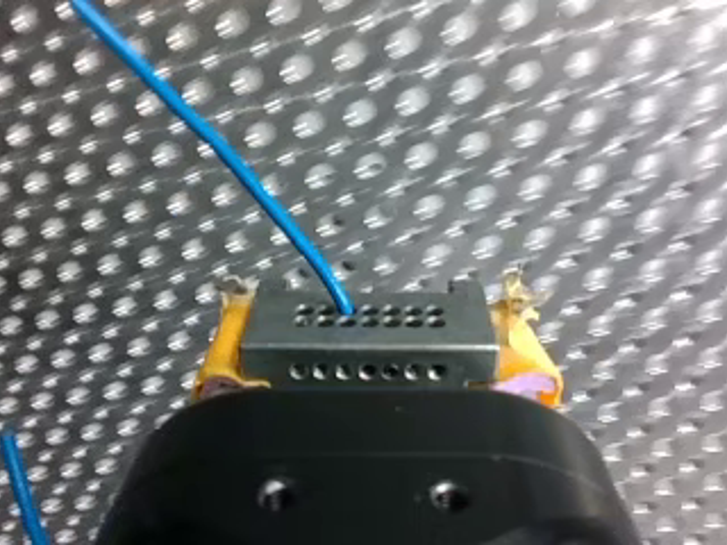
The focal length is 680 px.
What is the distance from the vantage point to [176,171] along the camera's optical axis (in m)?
0.280

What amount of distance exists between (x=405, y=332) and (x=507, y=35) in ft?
0.535

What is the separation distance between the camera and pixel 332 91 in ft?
0.845

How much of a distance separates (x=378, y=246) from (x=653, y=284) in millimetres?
108

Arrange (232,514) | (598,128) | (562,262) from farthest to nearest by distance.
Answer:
(562,262) → (598,128) → (232,514)

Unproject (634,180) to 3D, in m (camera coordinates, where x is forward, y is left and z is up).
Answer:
(0.251, -0.100, 0.034)

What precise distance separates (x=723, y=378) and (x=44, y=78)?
0.975 ft

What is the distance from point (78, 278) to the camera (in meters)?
0.306

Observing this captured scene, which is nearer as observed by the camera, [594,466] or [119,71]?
[594,466]

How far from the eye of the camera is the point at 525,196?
0.853ft

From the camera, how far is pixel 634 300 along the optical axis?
26.8 centimetres

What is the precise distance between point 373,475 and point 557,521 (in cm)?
2.0

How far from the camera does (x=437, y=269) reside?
0.277 meters

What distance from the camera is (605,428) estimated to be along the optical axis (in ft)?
0.953

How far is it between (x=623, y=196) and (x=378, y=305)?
0.544 feet

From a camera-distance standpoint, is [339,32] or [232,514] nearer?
[232,514]

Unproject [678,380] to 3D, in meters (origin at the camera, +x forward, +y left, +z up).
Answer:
(0.277, -0.128, -0.044)

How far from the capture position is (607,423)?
0.289 m

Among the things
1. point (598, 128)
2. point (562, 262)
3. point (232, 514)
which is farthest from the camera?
point (562, 262)

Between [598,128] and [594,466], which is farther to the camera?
[598,128]

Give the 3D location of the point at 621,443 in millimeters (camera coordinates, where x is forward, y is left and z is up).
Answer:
(292, -111, -74)

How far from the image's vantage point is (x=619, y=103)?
9.55 inches
